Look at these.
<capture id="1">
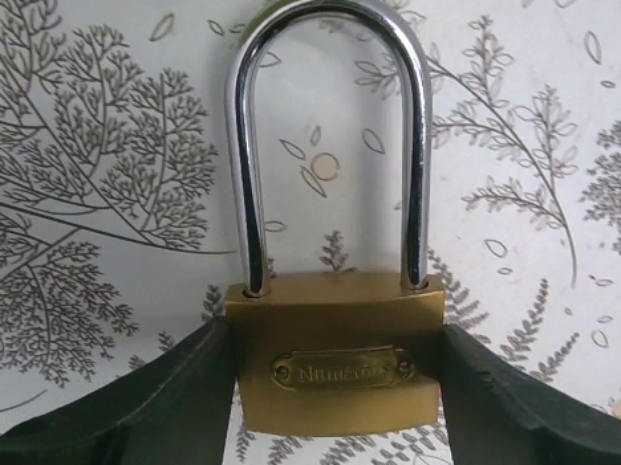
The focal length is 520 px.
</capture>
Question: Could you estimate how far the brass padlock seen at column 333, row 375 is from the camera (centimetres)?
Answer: 13.7

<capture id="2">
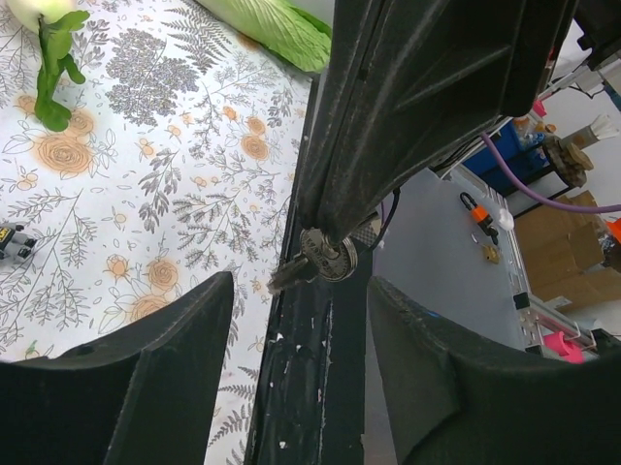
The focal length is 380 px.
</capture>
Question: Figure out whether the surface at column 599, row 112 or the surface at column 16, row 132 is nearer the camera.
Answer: surface at column 16, row 132

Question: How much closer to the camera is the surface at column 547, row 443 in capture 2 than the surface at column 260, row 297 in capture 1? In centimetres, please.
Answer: 9.1

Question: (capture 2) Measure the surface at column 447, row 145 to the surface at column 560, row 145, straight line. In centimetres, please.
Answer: 253.6

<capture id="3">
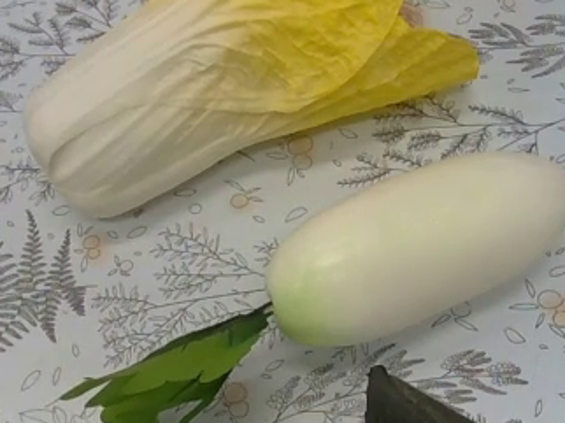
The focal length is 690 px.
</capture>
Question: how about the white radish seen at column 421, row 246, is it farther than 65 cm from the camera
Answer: No

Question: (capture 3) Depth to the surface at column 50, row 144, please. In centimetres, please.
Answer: 29.7

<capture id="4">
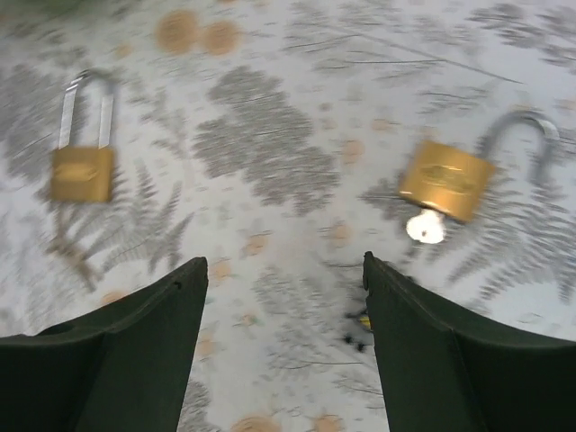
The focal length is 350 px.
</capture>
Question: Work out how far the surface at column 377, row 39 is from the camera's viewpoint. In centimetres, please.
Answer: 25.1

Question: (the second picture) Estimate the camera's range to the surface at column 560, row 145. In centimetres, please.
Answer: 215.7

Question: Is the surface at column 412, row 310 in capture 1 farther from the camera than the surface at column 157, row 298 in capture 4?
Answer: Yes

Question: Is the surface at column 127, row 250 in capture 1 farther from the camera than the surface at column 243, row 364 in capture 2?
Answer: No

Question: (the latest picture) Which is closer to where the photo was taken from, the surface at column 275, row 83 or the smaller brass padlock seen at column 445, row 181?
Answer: smaller brass padlock seen at column 445, row 181

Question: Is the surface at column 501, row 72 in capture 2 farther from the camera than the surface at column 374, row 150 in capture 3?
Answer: No

